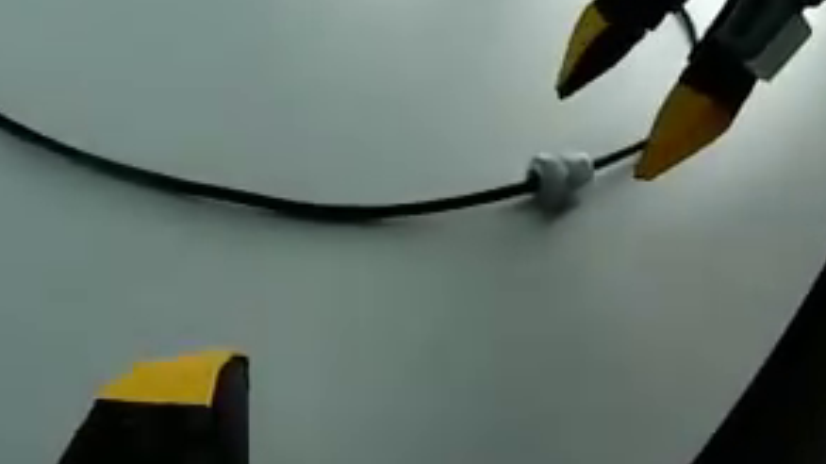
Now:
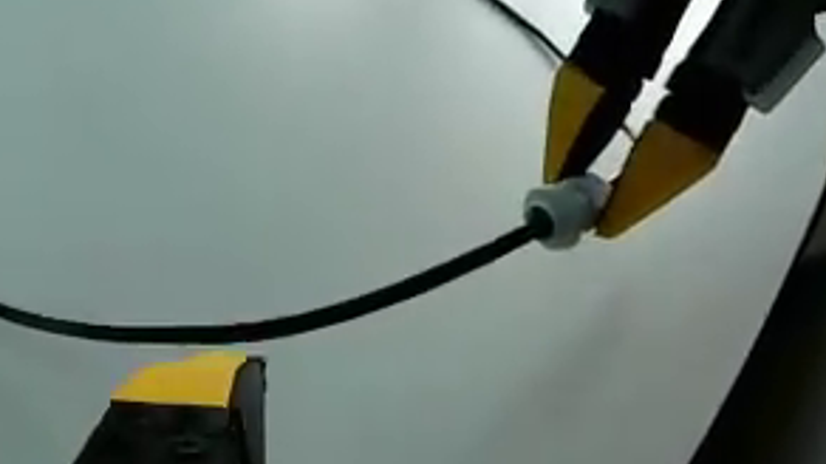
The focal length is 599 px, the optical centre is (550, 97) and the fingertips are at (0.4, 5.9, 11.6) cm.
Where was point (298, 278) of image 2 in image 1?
[398, 165]
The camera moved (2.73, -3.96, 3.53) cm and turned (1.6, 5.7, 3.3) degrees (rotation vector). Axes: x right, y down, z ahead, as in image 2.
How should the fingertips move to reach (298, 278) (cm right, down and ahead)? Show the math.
Match in image 1: (398, 165)
Lens distortion: too large to triangulate
Estimated depth ~ 24.9 cm
Right of the camera ~ -11.6 cm
Down from the camera ~ 8.3 cm
Offset = (right, down, depth) - fingertips = (-11.6, 8.3, 24.9) - (0.4, 5.9, 11.6) = (-12.0, 2.4, 13.3) cm
Between the fingers? no
